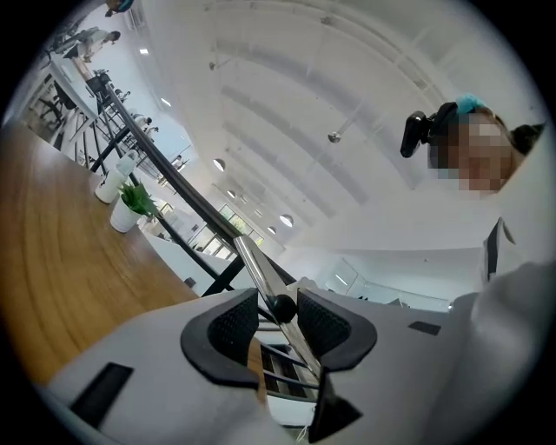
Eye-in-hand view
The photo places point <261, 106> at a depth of 2.95m.
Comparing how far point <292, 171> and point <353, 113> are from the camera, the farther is point <292, 171>.
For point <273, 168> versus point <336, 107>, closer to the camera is point <336, 107>.
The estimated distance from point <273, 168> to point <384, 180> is 3.44m.
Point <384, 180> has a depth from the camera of 2.31m.
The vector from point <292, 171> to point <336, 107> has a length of 2.44m.
